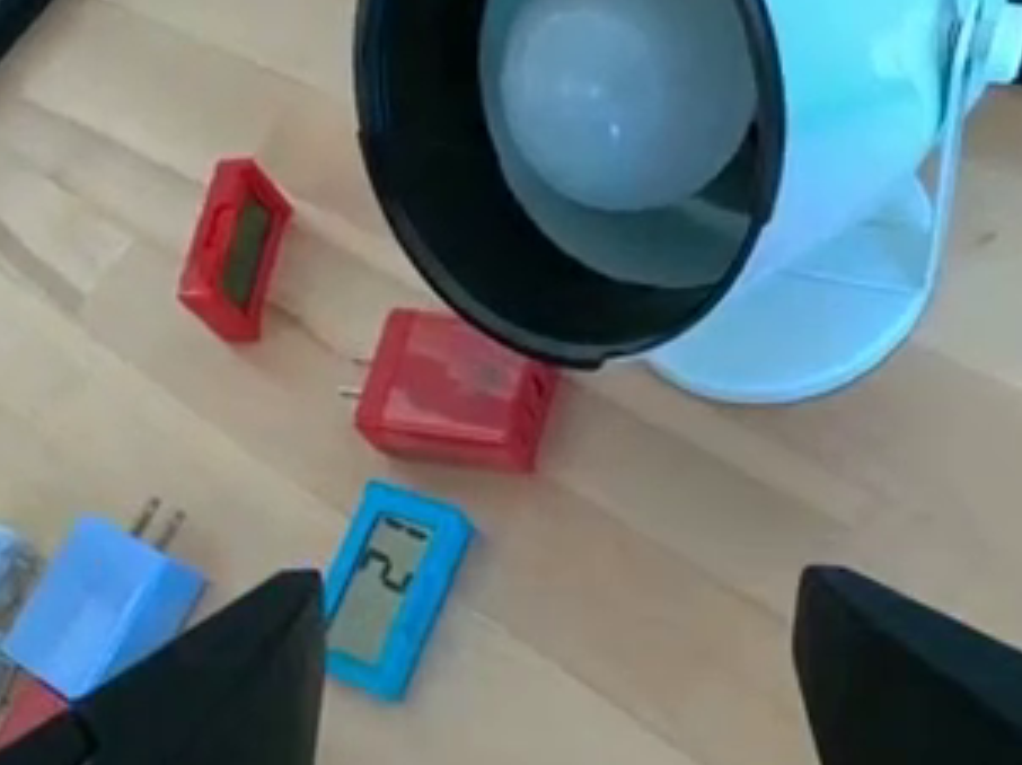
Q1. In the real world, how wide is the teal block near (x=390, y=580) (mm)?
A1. I'd put it at 39 mm.

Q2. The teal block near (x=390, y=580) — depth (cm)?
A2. Somewhere near 35.1 cm.

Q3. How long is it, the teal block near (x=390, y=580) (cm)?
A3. About 6.5 cm.

